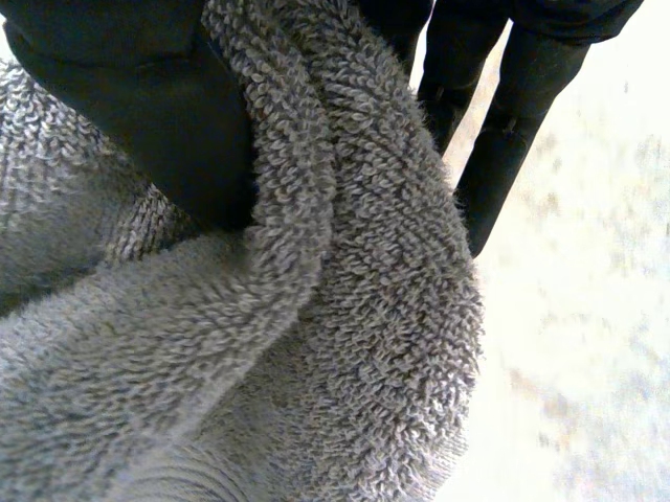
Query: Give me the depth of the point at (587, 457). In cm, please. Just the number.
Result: 58.7
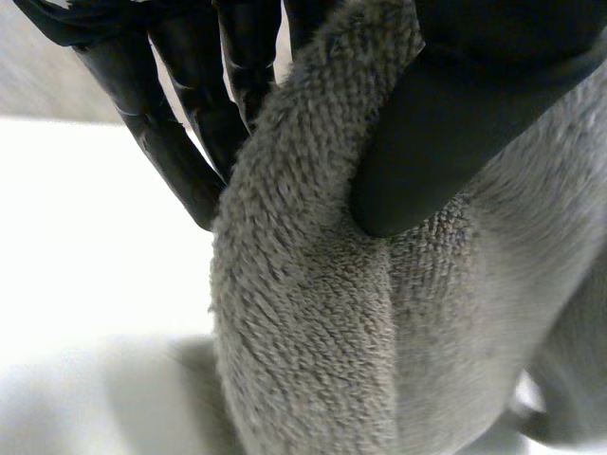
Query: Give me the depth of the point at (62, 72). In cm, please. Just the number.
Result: 55.2
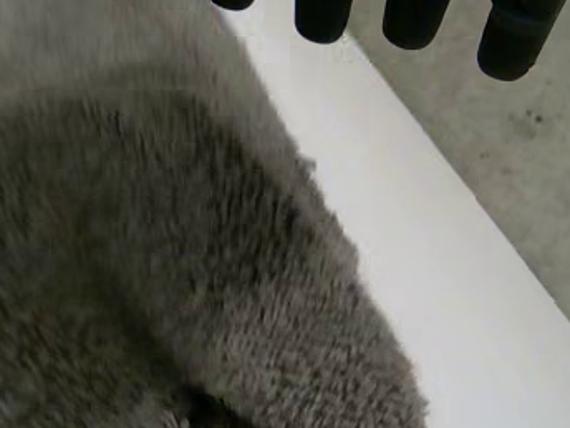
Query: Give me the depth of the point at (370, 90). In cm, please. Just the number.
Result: 57.4
